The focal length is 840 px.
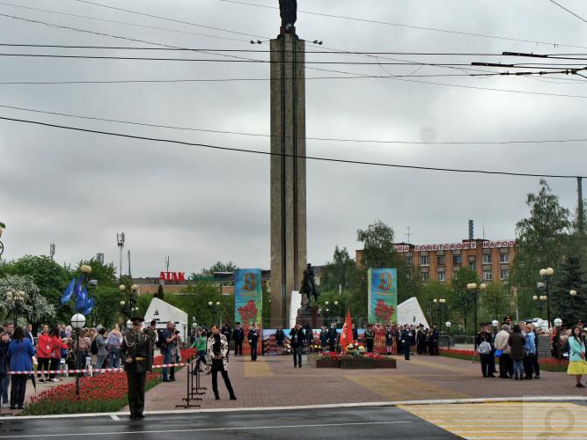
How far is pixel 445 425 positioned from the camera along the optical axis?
14725mm

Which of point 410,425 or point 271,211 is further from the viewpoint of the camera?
point 271,211

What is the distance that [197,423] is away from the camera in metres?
15.7

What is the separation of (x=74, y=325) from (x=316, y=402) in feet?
23.2

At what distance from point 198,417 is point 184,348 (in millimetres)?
37518

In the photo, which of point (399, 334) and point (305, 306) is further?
point (305, 306)

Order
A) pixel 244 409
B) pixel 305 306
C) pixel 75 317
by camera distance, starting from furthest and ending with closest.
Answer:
pixel 305 306, pixel 75 317, pixel 244 409

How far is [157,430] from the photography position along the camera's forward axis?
14.6 meters

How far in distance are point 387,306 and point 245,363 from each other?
16.6 m

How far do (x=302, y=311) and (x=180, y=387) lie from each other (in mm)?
36810

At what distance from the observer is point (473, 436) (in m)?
13.2

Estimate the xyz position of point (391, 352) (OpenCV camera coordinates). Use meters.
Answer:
(5.82, 7.88, 50.70)

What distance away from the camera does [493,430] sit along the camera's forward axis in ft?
45.6

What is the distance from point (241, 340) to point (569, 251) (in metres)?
40.3

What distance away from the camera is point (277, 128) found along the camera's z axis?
3029 inches

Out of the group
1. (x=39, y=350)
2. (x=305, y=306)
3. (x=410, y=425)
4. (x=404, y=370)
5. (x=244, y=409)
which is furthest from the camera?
(x=305, y=306)

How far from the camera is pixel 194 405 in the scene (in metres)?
19.8

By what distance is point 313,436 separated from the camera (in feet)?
43.9

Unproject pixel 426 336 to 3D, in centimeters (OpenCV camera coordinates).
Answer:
(799, 701, 5120)

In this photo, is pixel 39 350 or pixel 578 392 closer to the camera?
pixel 578 392

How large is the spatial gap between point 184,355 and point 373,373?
16.0m

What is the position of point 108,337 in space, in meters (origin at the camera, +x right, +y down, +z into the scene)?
(-6.58, 4.18, 30.12)

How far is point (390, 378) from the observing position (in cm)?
2812
